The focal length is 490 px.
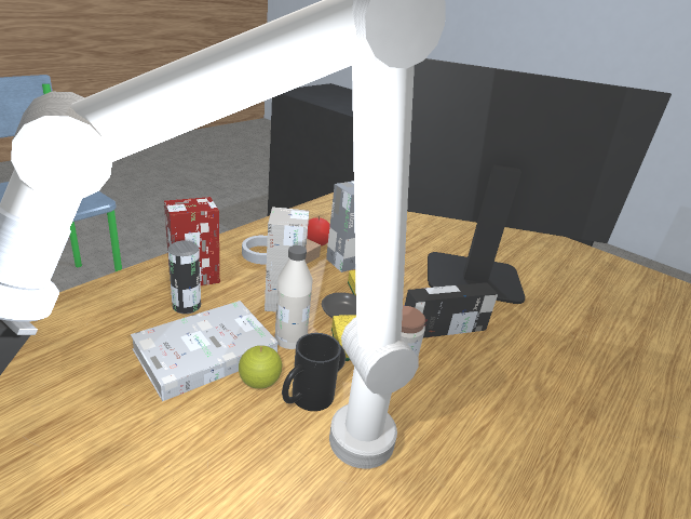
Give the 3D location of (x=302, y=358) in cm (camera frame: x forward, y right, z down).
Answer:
(72.4, -6.2, 14.5)

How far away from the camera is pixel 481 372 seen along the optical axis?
2.922ft

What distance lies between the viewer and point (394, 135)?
455mm

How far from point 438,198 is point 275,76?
727mm

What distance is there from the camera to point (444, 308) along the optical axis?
932 mm

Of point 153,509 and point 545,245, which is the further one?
point 545,245

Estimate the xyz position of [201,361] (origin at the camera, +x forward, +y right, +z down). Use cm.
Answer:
(78.8, -23.0, 16.3)

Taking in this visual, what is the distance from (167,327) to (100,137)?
50.2 cm

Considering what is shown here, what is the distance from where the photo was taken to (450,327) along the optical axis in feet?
3.162

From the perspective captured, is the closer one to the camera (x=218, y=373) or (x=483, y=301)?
(x=218, y=373)

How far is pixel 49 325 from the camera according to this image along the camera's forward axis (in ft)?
2.842

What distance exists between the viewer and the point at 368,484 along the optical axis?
2.193ft

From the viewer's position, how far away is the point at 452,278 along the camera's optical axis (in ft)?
3.759

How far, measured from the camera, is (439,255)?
1.234m

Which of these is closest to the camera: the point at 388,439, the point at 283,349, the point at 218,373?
the point at 388,439

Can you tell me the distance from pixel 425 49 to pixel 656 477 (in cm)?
71.3

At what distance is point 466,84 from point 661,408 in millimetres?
685

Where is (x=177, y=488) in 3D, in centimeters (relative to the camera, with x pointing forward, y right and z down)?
(63.3, -21.5, 29.2)

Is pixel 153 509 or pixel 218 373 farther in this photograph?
pixel 218 373

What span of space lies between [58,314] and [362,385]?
60.1 centimetres

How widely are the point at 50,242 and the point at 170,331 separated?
43.5 centimetres

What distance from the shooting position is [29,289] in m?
0.434

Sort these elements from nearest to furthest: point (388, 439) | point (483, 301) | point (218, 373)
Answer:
point (388, 439) → point (218, 373) → point (483, 301)
